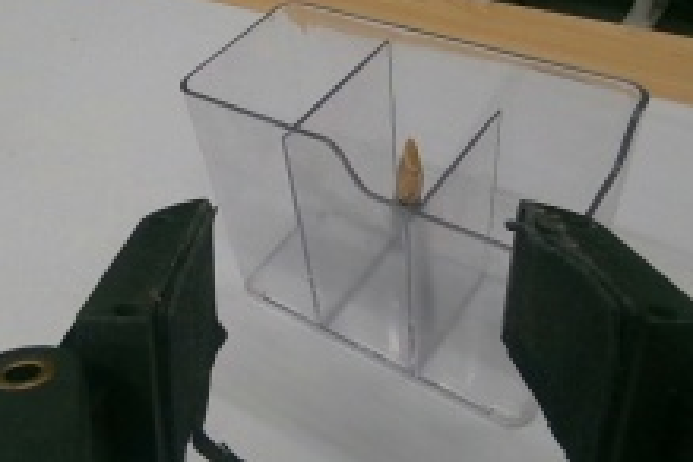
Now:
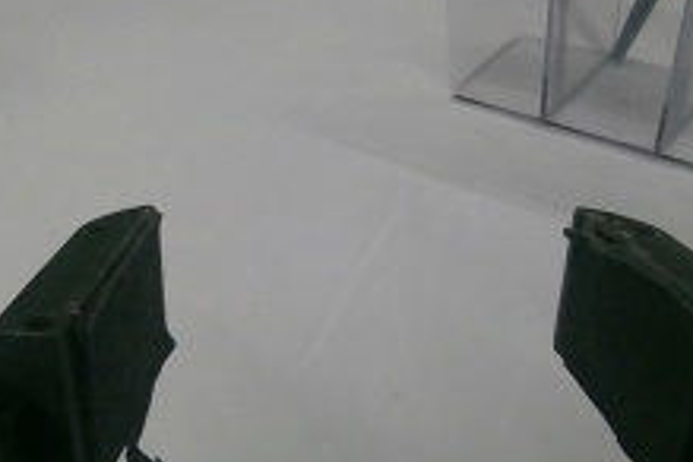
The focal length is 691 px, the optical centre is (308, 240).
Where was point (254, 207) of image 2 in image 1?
hidden
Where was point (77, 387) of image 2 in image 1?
on the gripper
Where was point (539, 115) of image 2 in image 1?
[318, 321]
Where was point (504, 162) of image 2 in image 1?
[283, 376]
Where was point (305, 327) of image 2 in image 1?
out of view
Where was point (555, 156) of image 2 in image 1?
[329, 369]
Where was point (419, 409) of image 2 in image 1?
out of view
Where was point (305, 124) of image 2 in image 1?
hidden
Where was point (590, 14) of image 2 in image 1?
[338, 268]
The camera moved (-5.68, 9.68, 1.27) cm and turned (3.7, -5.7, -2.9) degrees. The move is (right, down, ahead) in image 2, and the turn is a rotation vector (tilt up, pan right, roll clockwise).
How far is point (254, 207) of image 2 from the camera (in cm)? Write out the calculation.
Same point in image 1: hidden, so can't triangulate
Estimated depth ≈ 25.0 cm
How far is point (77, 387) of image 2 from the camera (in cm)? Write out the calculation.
Same point in image 1: it moves with the camera, so can't triangulate
Estimated depth ≈ 7.3 cm
